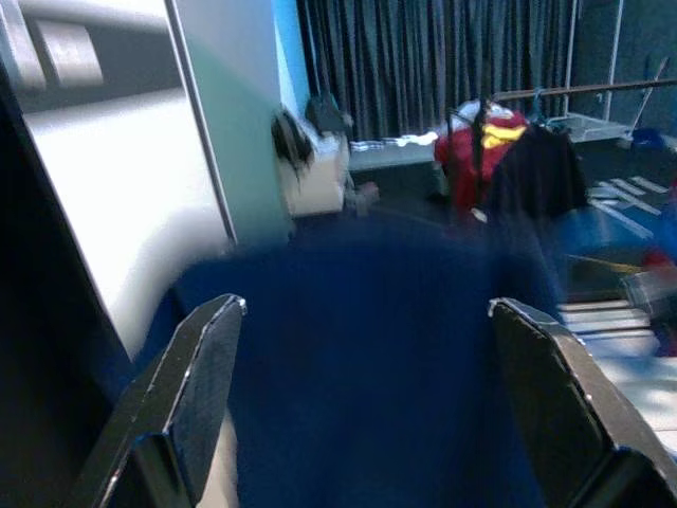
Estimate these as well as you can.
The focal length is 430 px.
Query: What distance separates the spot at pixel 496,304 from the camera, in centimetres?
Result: 11.1cm
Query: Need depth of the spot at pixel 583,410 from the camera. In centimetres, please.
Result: 7.1cm
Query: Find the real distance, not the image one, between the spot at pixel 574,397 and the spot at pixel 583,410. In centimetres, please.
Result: 0.3cm
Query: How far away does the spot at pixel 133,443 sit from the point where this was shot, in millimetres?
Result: 66mm
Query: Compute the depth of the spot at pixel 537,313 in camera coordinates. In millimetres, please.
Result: 96mm
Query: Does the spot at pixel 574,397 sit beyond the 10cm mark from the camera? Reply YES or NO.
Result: NO
